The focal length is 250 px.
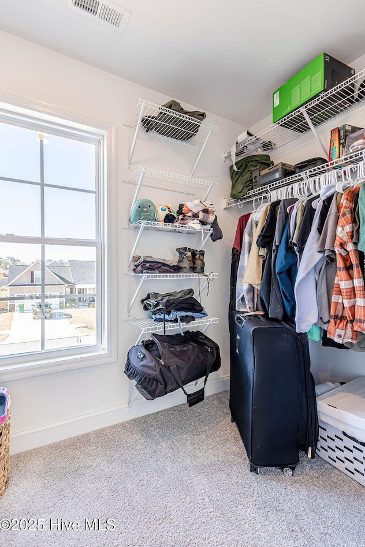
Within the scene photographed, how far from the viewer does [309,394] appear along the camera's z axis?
4.51 feet

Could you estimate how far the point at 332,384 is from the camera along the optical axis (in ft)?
5.39

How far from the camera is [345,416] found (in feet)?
4.31

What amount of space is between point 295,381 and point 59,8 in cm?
239

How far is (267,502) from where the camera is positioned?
1187 millimetres

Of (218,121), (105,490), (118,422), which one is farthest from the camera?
(218,121)

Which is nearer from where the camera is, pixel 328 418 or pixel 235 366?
pixel 328 418

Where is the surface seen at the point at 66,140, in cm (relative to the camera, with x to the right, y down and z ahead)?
(-83, -95, 177)

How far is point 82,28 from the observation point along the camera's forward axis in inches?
57.2

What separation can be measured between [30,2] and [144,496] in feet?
8.52

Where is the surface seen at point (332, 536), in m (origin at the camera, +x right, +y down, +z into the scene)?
(0.62, 1.09, 1.04)

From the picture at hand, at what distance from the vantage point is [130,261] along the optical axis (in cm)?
187

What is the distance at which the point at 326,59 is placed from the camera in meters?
1.51

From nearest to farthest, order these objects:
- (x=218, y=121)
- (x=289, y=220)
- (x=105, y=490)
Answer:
1. (x=105, y=490)
2. (x=289, y=220)
3. (x=218, y=121)

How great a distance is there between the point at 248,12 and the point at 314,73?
0.53m

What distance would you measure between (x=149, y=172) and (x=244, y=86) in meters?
1.02

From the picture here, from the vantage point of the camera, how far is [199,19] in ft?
4.59

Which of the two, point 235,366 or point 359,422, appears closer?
point 359,422

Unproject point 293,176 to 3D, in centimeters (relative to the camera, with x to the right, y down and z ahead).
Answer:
(77, -67, 173)

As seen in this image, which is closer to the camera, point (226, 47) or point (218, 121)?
point (226, 47)

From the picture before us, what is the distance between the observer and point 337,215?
127 cm

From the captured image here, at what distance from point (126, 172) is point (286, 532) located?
7.21 ft

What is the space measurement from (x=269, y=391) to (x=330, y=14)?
209 centimetres
